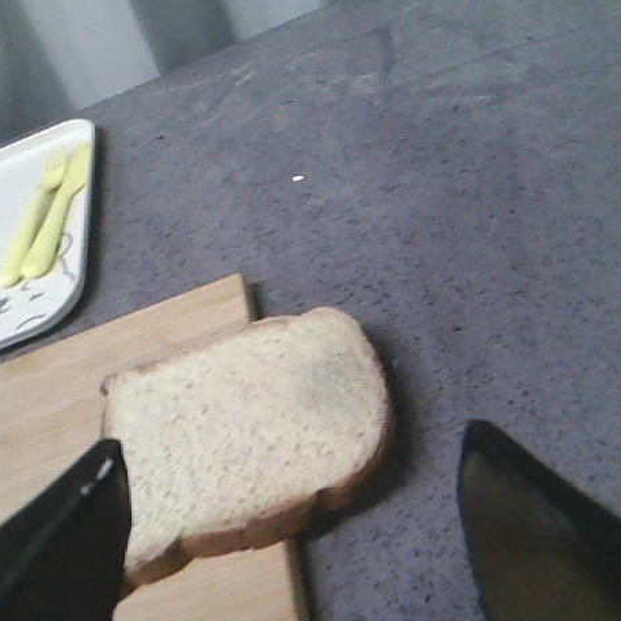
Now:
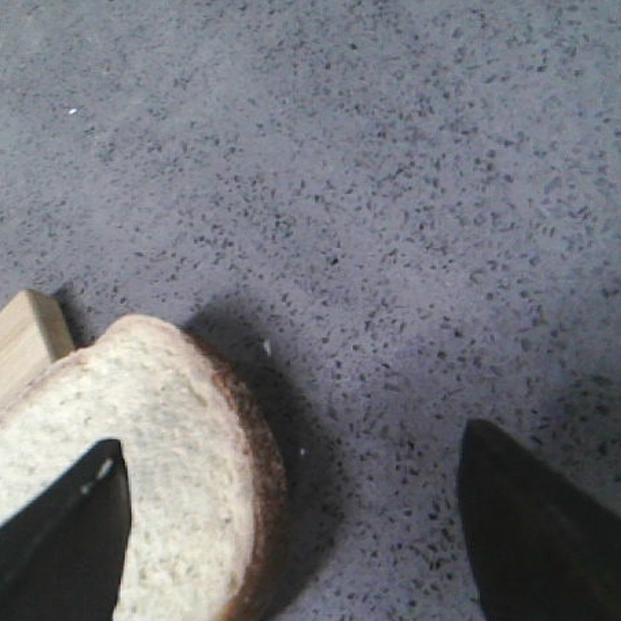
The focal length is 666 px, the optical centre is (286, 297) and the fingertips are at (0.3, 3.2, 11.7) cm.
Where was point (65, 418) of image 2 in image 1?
[266, 351]
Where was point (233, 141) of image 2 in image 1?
[411, 237]
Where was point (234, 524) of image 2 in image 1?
[366, 436]
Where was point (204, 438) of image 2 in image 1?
[358, 388]
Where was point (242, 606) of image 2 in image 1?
[357, 480]
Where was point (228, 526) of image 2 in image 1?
[362, 436]
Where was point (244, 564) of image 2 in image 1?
[367, 458]
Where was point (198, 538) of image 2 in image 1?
[340, 438]
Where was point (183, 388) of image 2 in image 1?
[352, 358]
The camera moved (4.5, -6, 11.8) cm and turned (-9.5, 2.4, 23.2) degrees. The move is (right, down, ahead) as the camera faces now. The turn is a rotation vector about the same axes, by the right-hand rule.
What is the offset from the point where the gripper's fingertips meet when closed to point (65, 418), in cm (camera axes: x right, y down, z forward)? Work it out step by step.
Match in image 1: (266, 351)
Lens distortion: small
With the camera's turn undone = (266, 351) rotated by (9.5, -2.4, -23.2) degrees = (240, 252)
Shift in x = 240 - 65 = 175 px
Pixels from centre = 240 - 286 = -46 px
Depth = (focal length × move right - pixels from centre × move ahead) / shift = (666 × 4.5 - (-46) × 11.8) / 175 = (2997 - (-542.8)) / 175 = 3539.8 / 175 = 20.2 cm
Right of the camera = (x - centre x) × depth / focal length = (65 - 286) × 20.2 / 666 = -6.7 cm
Down from the camera = (y - centre y) × depth / focal length = (418 - 297) × 20.2 / 666 = 3.7 cm
Offset = (right, down, depth) - fingertips = (-6.7, 3.7, 20.2) - (0.3, 3.2, 11.7) = (-7.0, 0.5, 8.5) cm
Between the fingers? no
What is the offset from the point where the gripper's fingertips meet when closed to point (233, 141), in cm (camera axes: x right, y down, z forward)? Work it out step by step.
Match in image 1: (411, 237)
Lens distortion: small
With the camera's turn undone = (411, 237) rotated by (9.5, -2.4, -23.2) degrees = (330, 86)
Shift in x = 330 - 233 = 97 px
Pixels from centre = 330 - 286 = 44 px
Depth = (focal length × move right - pixels from centre × move ahead) / shift = (666 × 4.5 - 44 × 11.8) / 97 = (2997 - 519.2) / 97 = 2477.8 / 97 = 25.5 cm
Right of the camera = (x - centre x) × depth / focal length = (233 - 286) × 25.5 / 666 = -2.0 cm
Down from the camera = (y - centre y) × depth / focal length = (141 - 297) × 25.5 / 666 = -6.0 cm
Offset = (right, down, depth) - fingertips = (-2.0, -6.0, 25.5) - (0.3, 3.2, 11.7) = (-2.3, -9.2, 13.8) cm
Between the fingers? no
